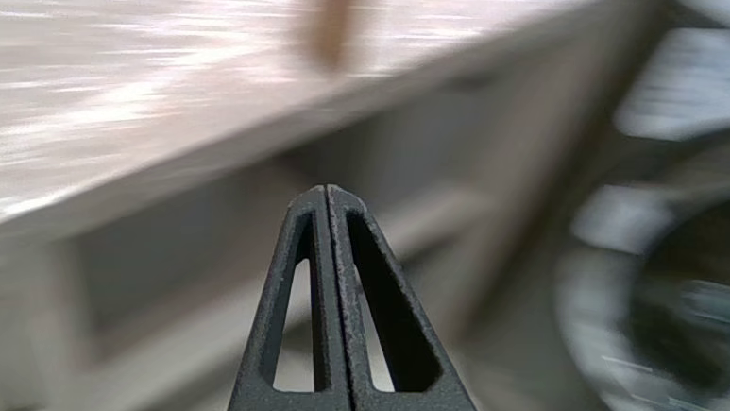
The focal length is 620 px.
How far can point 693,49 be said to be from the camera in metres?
0.786

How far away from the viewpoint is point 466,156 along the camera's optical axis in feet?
3.542

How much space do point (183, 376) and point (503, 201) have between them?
0.592 m

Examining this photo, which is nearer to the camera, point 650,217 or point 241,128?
point 241,128

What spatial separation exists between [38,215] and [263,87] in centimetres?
21.1

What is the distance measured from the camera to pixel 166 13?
1.807ft

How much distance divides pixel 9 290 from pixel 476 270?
889 millimetres

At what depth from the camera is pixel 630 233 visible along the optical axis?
933 mm

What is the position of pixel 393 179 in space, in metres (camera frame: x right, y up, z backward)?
(0.039, 0.039, -0.951)

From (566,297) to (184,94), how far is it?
0.778 m

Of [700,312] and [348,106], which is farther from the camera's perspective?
[700,312]

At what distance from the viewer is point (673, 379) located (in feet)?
3.231

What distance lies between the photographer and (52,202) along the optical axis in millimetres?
362

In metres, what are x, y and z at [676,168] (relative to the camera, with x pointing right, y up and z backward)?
(0.390, 0.046, -0.857)

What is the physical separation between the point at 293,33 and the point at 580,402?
34.07 inches

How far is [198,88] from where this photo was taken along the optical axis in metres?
0.479

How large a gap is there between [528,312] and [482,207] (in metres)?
0.203

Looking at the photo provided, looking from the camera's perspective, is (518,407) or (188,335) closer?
(188,335)

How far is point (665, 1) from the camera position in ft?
2.611

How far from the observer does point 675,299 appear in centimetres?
92.8

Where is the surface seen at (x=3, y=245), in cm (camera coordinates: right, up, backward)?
(-21.2, -2.3, -33.8)

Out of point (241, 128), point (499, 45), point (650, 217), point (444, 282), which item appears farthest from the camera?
point (444, 282)

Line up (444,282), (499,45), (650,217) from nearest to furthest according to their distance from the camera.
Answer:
(499,45) → (650,217) → (444,282)
